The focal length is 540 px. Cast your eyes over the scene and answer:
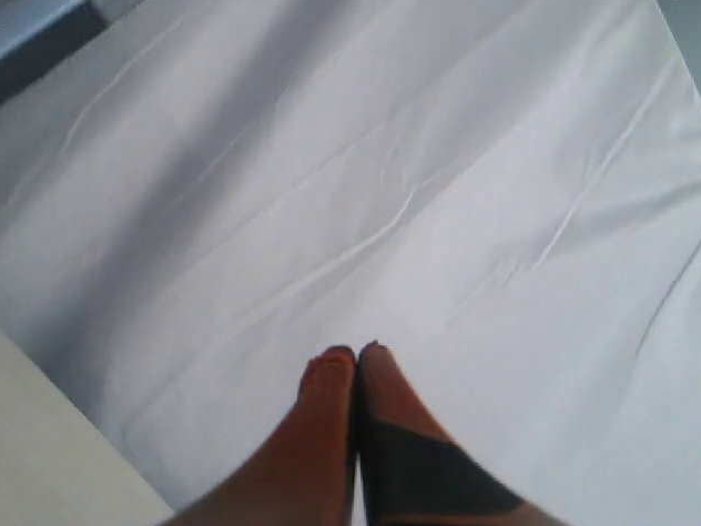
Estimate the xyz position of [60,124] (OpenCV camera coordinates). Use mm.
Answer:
(-341, -163, 641)

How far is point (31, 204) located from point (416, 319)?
507 mm

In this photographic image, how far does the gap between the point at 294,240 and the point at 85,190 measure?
259 millimetres

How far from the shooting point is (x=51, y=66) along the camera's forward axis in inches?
24.72

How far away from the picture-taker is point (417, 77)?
71.1 centimetres

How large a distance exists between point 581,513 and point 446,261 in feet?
1.521

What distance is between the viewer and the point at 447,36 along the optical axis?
712 millimetres

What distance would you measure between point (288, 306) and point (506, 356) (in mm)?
324

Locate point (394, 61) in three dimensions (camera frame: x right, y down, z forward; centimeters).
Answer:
(5.7, -26.2, 70.2)

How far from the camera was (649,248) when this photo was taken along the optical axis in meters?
0.821

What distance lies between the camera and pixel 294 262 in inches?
28.54

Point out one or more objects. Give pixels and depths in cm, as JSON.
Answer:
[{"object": "creased white cloth", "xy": [442, 163], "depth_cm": 73.5}]

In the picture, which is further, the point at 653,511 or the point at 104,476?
the point at 653,511

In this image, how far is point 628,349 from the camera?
0.836 m

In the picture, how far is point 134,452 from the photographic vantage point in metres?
0.735

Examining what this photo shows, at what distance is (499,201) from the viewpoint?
2.488 ft
